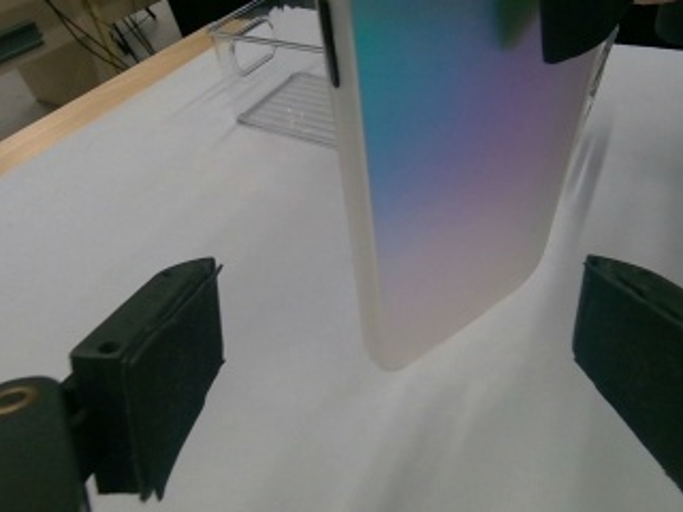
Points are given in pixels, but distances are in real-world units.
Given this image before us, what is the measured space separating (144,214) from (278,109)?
0.477 feet

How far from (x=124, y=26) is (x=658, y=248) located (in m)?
1.953

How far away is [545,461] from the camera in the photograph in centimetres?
17.7

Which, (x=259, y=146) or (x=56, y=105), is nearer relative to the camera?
(x=259, y=146)

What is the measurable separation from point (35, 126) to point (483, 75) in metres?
0.476

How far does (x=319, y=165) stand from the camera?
326 mm

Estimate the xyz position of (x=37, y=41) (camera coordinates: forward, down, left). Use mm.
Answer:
(1291, -597, 845)

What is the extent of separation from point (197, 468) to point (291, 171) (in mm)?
201

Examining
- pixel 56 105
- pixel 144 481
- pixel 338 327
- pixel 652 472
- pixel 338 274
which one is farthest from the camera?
pixel 56 105

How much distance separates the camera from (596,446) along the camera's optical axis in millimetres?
179

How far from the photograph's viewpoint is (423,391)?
203 millimetres

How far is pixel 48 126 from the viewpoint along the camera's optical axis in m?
0.442

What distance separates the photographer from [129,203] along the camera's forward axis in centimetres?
31.6

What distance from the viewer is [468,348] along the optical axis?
0.215 meters

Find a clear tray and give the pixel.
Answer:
(291, 90)

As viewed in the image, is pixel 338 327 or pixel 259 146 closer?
pixel 338 327

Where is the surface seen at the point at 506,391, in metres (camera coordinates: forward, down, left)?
(0.199, 0.059, -0.072)

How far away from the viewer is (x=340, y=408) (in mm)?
201
